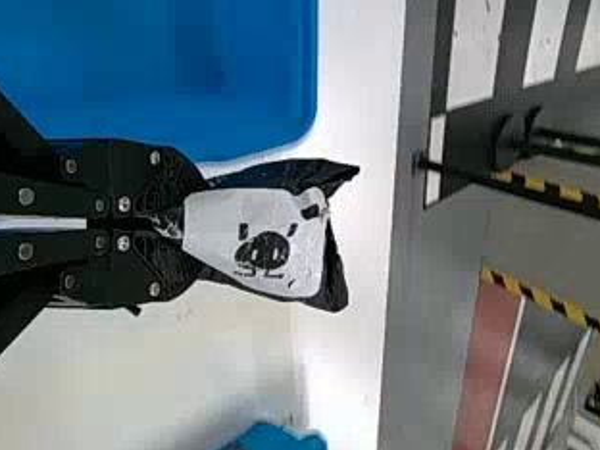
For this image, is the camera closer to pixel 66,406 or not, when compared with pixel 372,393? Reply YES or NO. YES
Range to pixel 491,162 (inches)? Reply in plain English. Pixel 491,162 appears at a camera distance of 88.0 inches.
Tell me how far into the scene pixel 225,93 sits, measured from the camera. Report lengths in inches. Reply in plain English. From the lens, pixel 225,93 is about 12.0 inches away.
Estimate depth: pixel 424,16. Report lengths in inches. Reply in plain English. Pixel 424,16 lies at roughly 59.6 inches from the camera.
